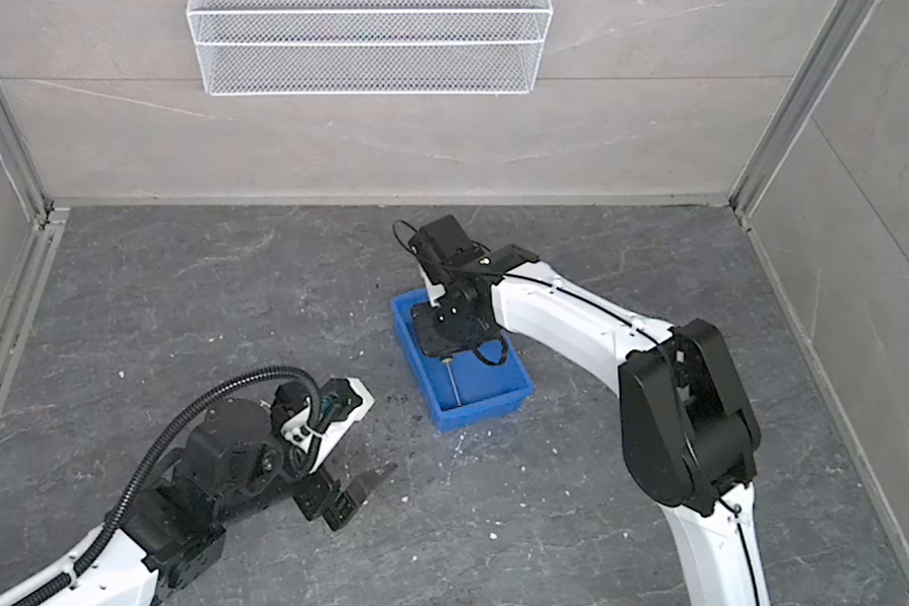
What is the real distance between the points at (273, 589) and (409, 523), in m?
0.176
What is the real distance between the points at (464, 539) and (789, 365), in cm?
54.2
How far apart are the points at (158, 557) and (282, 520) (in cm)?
34.2
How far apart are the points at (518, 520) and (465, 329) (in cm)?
25.0
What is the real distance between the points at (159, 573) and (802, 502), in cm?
78.2
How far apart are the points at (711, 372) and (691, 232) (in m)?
0.687
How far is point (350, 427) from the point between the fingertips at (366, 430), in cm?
10.7
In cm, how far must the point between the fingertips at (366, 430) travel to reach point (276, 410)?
11.3
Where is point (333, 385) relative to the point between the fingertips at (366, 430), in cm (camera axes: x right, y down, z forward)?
-3.1, -6.8, -11.9
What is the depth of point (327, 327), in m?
1.077
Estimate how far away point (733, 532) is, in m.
0.602
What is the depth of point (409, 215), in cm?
122.3
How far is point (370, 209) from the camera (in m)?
1.230
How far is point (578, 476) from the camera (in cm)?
93.4
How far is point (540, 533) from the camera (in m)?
0.887
